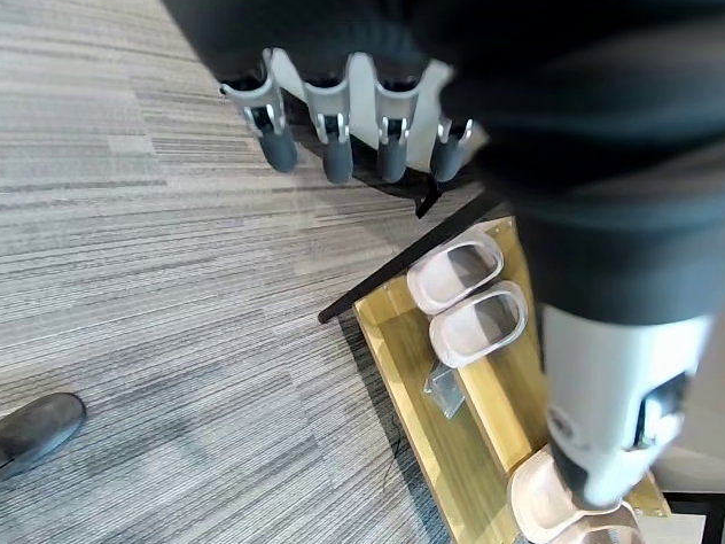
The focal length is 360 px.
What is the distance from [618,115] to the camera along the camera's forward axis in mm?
48

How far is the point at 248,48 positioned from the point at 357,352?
74.3cm

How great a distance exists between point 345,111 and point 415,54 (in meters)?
0.07

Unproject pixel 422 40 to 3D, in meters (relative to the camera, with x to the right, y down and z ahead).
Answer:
(0.010, -0.040, 0.065)

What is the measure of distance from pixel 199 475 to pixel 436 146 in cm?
60.5

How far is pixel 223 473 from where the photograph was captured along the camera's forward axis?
1.851 feet

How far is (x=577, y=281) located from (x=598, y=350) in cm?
1.7

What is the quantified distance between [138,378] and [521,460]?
0.59 metres

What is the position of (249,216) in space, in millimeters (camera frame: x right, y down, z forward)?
(-245, -120, 794)

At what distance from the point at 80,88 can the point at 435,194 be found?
85.9 centimetres

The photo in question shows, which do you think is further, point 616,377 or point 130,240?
point 130,240

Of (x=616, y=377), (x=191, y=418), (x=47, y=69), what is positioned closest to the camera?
(x=616, y=377)

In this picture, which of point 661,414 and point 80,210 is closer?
point 661,414

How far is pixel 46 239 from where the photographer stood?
0.58 m

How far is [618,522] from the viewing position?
45.4 centimetres

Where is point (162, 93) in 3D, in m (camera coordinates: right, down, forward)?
(-0.433, -0.385, 0.815)

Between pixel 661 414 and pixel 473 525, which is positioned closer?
pixel 661 414

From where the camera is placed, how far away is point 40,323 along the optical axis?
20.80 inches

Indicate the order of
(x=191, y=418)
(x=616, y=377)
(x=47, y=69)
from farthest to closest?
1. (x=47, y=69)
2. (x=191, y=418)
3. (x=616, y=377)

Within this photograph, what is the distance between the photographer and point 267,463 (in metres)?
0.60

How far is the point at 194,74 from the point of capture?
88.6 cm

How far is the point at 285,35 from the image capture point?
0.08m

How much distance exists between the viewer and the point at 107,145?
27.46 inches
